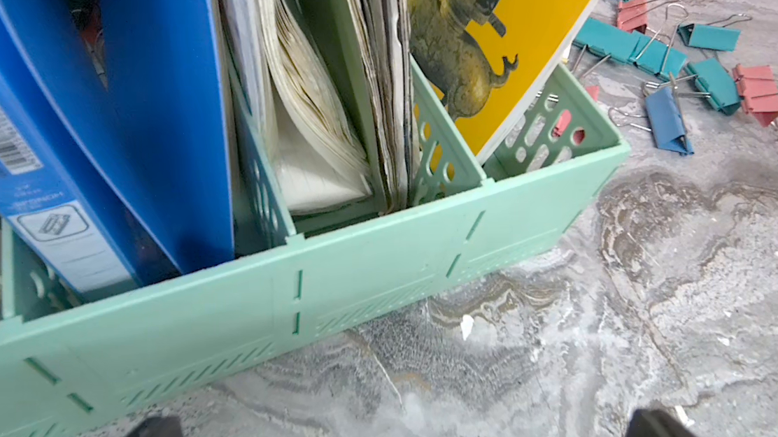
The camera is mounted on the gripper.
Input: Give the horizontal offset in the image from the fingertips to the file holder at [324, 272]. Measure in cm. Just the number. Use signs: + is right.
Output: -2.9
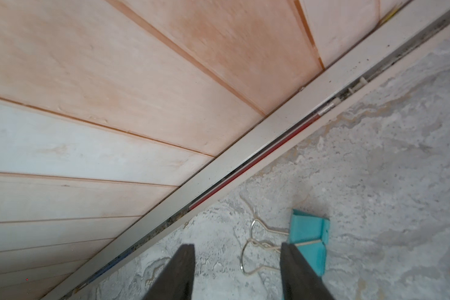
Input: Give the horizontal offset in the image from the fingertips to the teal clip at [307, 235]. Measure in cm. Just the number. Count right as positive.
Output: 4.5
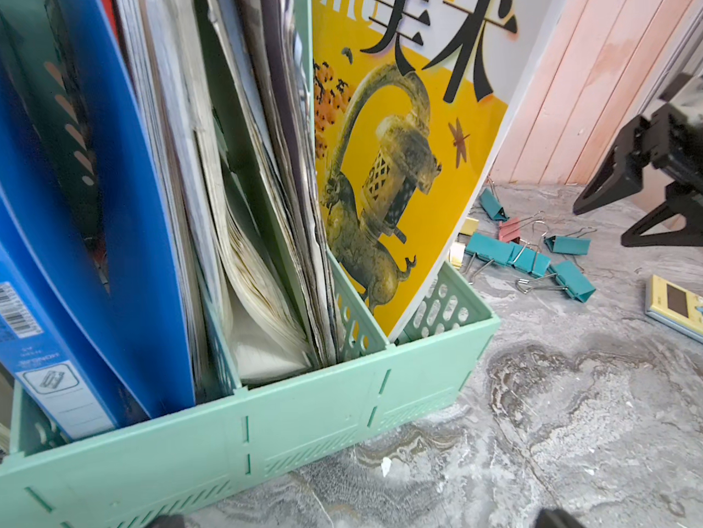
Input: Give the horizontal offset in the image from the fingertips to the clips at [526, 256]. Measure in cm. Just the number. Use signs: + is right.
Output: 19.4
